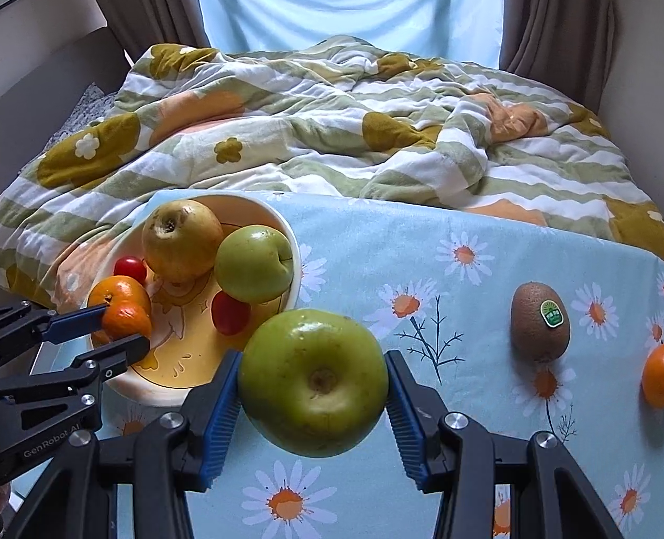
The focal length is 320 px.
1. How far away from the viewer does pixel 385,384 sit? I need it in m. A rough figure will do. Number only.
0.10
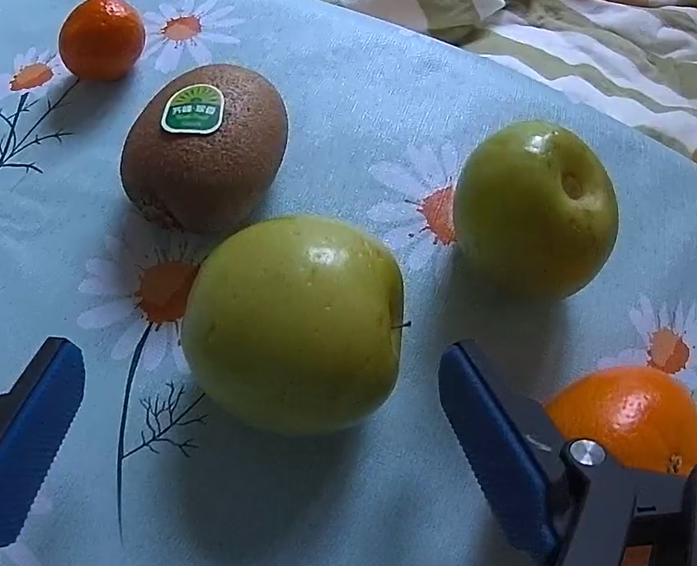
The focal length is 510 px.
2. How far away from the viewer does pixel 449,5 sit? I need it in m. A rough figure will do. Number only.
0.47
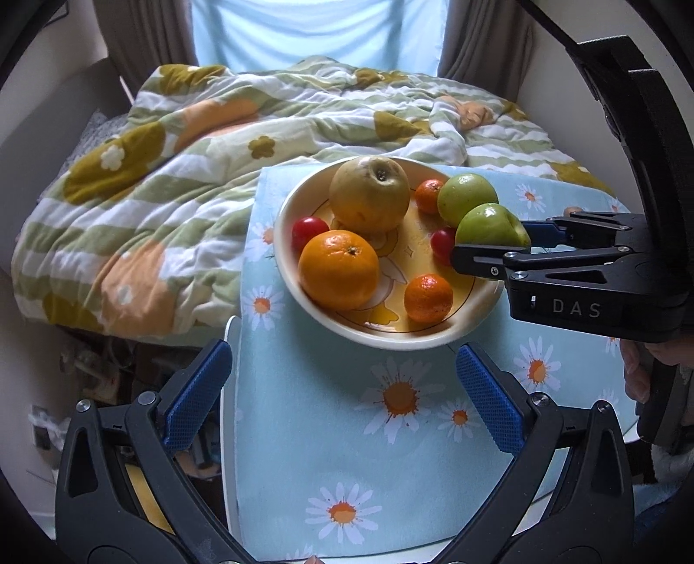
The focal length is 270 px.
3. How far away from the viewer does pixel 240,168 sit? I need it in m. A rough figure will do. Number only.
0.58
